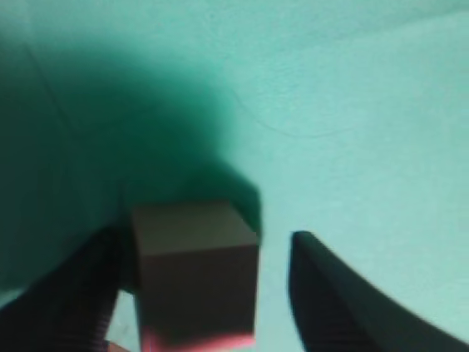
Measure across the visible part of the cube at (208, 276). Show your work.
Physical span ≈ 3.0 cm
Opposite edges: (139, 279), (257, 274)
Apparent span = √((257 − 139)² + (279 − 274)²) = 118 px
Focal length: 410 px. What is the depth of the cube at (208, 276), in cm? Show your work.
Depth = focal length × physical span / apparent span = 410 × 3.0 / 118 = 10.4 cm
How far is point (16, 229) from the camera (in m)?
0.11
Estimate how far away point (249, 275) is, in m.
0.10
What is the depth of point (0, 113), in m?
0.11
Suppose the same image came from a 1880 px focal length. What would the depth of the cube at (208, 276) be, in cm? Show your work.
Depth = focal length × physical span / apparent span = 1880 × 3.0 / 118 = 47.8 cm
